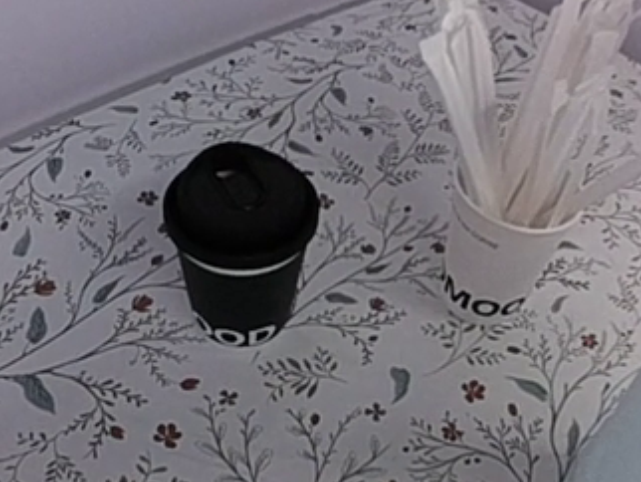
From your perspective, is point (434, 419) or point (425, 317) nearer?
point (434, 419)

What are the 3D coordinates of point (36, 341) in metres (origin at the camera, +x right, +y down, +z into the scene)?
(-0.191, 0.071, 0.429)

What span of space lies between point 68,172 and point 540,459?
1.409ft

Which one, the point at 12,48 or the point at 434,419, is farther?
the point at 12,48

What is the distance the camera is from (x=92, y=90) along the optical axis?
25.05 inches

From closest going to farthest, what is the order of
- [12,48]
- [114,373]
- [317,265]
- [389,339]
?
[114,373] < [389,339] < [317,265] < [12,48]

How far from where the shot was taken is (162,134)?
59.3cm

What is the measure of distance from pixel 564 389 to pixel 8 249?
417 mm

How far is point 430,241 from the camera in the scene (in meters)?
0.528

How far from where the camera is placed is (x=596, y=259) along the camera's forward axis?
1.733ft

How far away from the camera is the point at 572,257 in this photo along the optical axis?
0.528 m

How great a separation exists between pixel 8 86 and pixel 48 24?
68 mm

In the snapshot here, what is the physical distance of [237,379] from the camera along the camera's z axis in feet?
1.407

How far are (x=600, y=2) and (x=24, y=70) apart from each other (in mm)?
484

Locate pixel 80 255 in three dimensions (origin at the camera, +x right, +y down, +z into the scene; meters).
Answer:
(-0.179, 0.013, 0.486)

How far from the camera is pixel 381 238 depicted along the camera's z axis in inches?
20.77

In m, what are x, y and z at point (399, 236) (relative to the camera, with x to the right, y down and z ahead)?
(0.062, -0.004, 0.532)

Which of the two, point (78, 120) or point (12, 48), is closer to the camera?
point (12, 48)

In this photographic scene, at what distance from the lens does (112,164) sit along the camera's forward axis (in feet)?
1.840

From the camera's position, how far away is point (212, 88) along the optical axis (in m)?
0.649

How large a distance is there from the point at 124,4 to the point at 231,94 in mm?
138

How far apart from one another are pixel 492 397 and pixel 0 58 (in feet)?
1.603

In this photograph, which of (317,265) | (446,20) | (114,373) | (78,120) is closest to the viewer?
(446,20)
